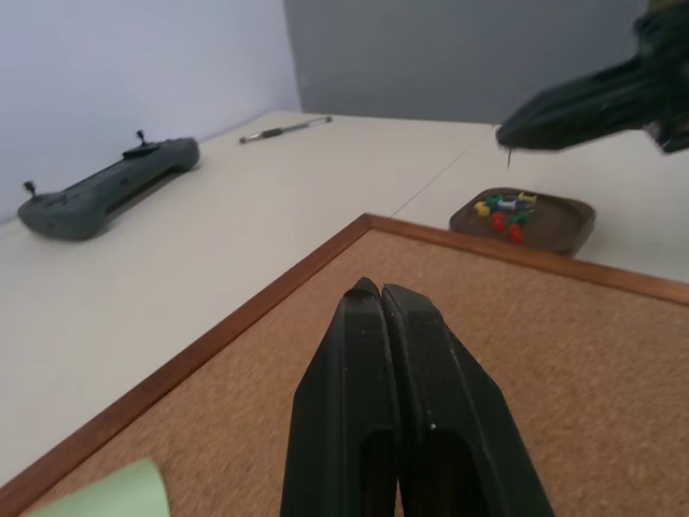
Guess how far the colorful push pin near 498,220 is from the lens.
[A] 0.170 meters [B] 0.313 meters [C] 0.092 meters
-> B
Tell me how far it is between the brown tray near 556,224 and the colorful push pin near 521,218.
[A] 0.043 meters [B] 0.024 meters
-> B
